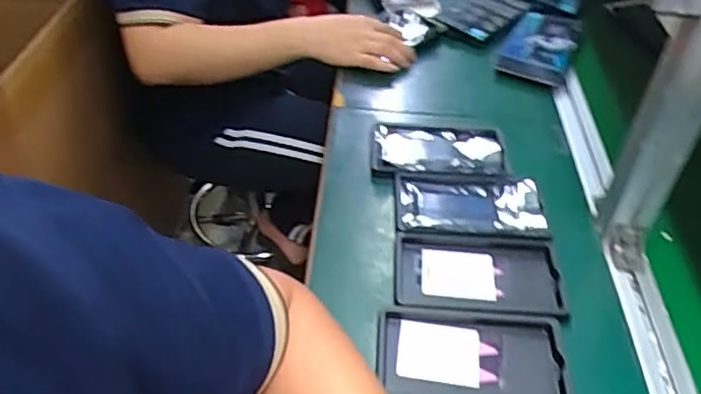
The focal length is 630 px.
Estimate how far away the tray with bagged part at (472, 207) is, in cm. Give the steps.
Edges: (396, 206), (542, 209)
Real size ≈ 15.8 cm
Apparent size = √((542 - 396)² + (209 - 206)²) = 146 px
Distance = focal length × real size / apparent size = 630 × 15.8 / 146 = 68.2 cm
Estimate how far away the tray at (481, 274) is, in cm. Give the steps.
Edges: (395, 267), (559, 279)
Real size ≈ 16.0 cm
Apparent size = √((559 - 395)² + (279 - 267)²) = 164 px
Distance = focal length × real size / apparent size = 630 × 16.0 / 164 = 61.5 cm
